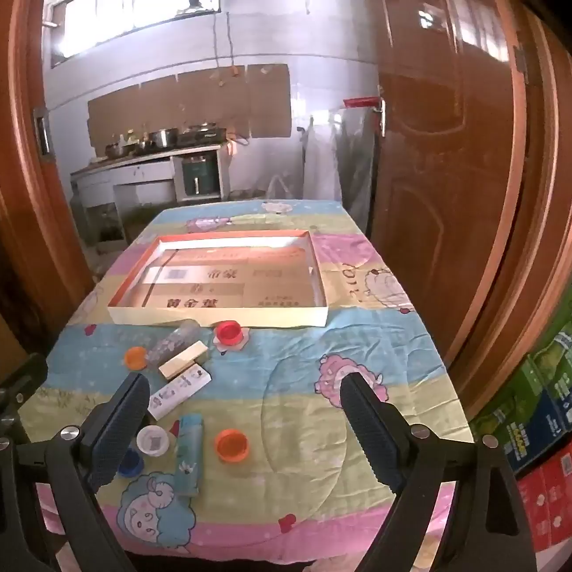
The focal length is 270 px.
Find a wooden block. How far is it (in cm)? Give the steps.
Location: (183, 359)
Edge pixels: (163, 375), (204, 344)
Size in the image = sqrt((204 - 163)^2 + (375 - 344)^2) = 51 px
Actual size: about 5.8 cm
Depth = focal length * actual size / size in the image = 270 * 5.8 / 51 = 30.7 cm
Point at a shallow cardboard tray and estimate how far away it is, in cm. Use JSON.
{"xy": [216, 317], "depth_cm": 33.7}
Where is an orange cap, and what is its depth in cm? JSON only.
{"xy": [136, 357], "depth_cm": 30.3}
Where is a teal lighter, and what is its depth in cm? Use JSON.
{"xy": [190, 453], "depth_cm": 20.7}
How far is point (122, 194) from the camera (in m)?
1.844
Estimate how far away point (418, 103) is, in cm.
55.0
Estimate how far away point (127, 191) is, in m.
1.897
